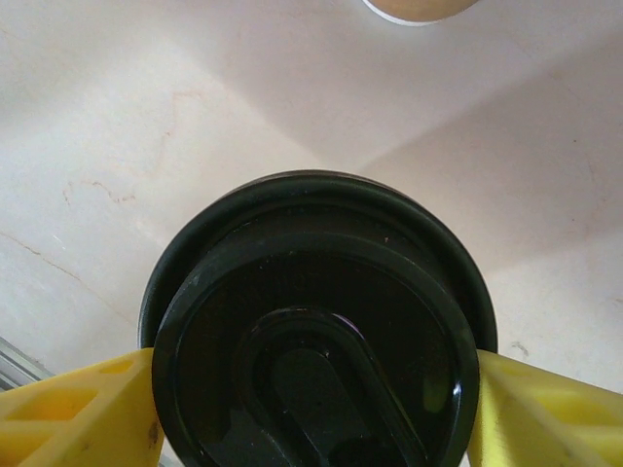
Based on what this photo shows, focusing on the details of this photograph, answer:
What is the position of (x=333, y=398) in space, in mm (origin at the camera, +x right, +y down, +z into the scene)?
(5, 35, 81)

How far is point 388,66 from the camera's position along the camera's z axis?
0.543ft

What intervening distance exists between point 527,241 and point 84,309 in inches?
8.76

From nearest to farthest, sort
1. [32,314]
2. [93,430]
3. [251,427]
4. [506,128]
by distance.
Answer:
[93,430] < [251,427] < [506,128] < [32,314]

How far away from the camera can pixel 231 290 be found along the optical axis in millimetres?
80

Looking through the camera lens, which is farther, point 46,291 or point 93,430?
point 46,291

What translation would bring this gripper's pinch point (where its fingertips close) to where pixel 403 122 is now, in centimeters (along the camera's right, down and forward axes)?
(4.0, -8.3, 7.6)

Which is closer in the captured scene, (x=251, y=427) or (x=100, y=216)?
(x=251, y=427)

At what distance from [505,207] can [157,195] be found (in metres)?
0.163

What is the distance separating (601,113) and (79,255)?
9.93 inches

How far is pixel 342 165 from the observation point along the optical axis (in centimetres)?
17.5

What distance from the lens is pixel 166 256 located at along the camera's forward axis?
93 mm

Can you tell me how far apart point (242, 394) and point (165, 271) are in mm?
35

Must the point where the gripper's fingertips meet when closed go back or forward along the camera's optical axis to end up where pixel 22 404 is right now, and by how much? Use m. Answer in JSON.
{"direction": "back", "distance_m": 0.028}

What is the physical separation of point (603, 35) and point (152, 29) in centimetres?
19.3

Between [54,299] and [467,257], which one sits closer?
[467,257]

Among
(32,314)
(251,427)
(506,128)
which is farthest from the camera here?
(32,314)

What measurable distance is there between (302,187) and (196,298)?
0.034 meters

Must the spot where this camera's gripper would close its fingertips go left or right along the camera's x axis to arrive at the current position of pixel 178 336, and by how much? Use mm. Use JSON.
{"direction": "left", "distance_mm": 29}

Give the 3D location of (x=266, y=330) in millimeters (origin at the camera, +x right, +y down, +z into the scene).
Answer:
(-9, 20, 79)

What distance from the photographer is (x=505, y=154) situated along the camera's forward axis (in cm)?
16.9

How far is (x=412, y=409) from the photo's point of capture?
0.274ft

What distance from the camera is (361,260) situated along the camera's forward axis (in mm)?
78

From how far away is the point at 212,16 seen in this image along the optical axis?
16.7cm

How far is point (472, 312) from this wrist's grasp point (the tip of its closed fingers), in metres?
0.042

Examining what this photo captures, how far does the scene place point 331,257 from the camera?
3.08 inches

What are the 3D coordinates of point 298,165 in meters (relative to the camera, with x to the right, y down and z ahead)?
(-0.005, -0.031, 0.176)
